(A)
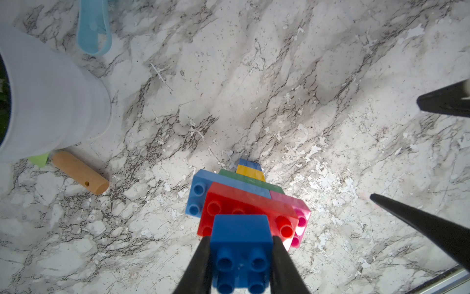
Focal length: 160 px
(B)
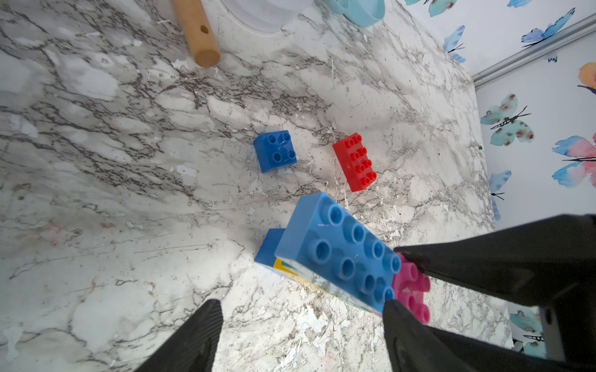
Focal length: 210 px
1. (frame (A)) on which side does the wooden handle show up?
left
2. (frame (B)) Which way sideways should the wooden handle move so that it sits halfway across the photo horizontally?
right
